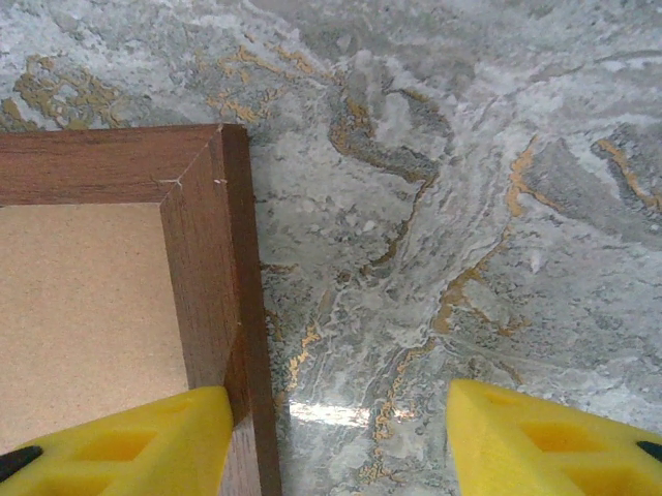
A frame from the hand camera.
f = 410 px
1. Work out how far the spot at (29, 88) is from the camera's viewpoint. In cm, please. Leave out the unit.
9
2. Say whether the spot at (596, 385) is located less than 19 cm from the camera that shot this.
Yep.
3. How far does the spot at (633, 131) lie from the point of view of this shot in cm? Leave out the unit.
8
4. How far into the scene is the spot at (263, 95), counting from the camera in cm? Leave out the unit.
9
